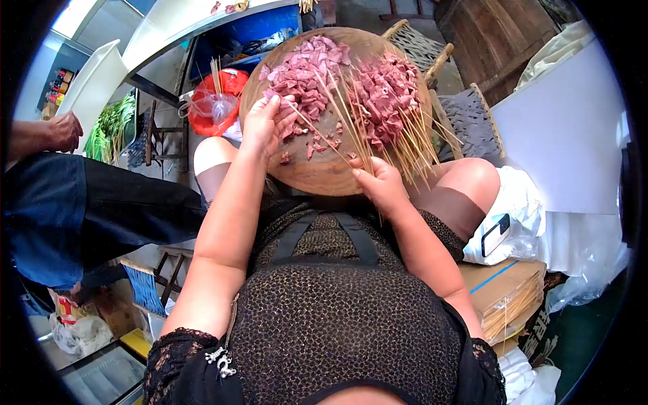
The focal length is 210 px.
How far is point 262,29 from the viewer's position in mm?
765

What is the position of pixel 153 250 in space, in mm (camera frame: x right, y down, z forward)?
(-909, 295, 821)

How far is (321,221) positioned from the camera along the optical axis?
0.391 m

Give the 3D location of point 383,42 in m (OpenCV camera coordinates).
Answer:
(0.167, -0.411, 0.427)

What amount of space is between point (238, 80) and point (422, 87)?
568 mm

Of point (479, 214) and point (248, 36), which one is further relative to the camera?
point (248, 36)

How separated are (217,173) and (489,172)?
0.548 metres

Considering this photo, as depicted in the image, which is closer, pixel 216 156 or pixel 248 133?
pixel 248 133

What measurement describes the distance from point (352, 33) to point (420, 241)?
0.544 metres

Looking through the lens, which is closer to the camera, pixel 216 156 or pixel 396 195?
pixel 396 195

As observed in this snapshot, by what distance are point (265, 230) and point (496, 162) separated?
0.742m

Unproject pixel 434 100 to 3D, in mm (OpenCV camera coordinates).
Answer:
(352, -297, 528)

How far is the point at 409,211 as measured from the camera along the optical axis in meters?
0.320

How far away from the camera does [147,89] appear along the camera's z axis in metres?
0.582

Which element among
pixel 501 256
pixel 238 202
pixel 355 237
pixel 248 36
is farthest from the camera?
pixel 248 36

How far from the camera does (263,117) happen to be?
1.098 ft

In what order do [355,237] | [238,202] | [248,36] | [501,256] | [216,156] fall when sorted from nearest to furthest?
[238,202], [355,237], [216,156], [501,256], [248,36]

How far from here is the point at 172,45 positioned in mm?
333

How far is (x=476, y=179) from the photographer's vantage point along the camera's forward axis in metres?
0.313

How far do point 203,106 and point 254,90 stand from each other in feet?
1.023

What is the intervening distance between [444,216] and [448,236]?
4.0cm

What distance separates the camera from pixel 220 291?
8.69 inches

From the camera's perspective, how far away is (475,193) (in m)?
0.311
